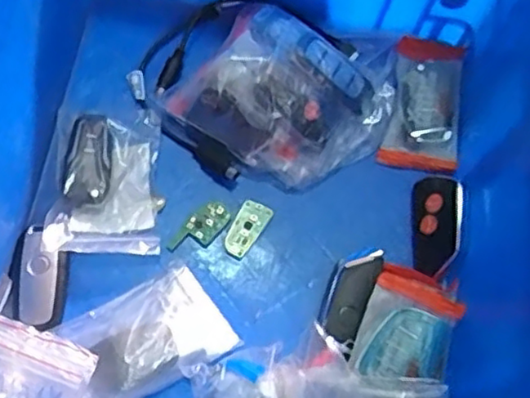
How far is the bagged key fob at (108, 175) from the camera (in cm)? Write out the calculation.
Endpoints: (101, 115), (101, 253)
Actual size ≈ 9.8 cm
Size in the image = 253 - 115 = 138 px
Focal length ≈ 660 px
Distance from the camera = focal length × actual size / size in the image = 660 × 9.8 / 138 = 46.9 cm
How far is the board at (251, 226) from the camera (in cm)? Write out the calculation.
Endpoints: (262, 204), (228, 255)
Actual size ≈ 4.3 cm
Size in the image = √((262 - 228)² + (255 - 204)²) = 61 px
Distance from the camera = focal length × actual size / size in the image = 660 × 4.3 / 61 = 46.5 cm
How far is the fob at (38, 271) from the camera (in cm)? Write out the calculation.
Endpoints: (42, 226), (31, 326)
Actual size ≈ 6.8 cm
Size in the image = √((42 - 31)² + (326 - 226)²) = 101 px
Distance from the camera = focal length × actual size / size in the image = 660 × 6.8 / 101 = 44.4 cm
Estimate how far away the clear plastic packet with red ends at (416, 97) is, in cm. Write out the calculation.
Endpoints: (437, 41), (414, 170)
Actual size ≈ 9.6 cm
Size in the image = √((437 - 414)² + (170 - 41)²) = 131 px
Distance from the camera = focal length × actual size / size in the image = 660 × 9.6 / 131 = 48.4 cm
